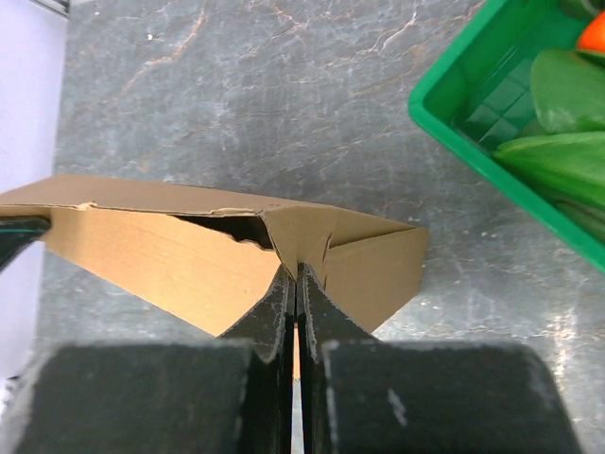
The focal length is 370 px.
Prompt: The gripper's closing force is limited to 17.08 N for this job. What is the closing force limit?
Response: 17.08 N

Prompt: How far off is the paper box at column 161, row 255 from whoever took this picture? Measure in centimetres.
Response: 22

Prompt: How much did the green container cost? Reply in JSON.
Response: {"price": null, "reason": "can't tell from the photo"}

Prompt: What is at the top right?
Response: A green plastic bin

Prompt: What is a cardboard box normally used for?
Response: Packing or storing things

